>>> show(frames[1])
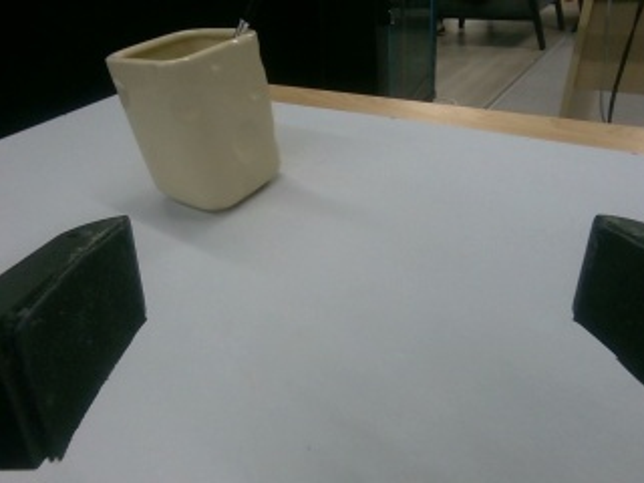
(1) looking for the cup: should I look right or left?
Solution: left
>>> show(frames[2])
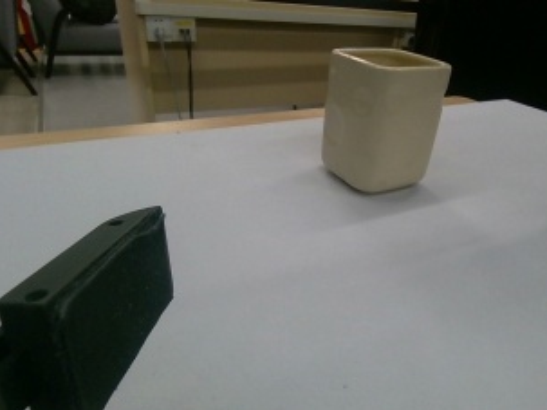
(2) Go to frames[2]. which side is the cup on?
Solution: right
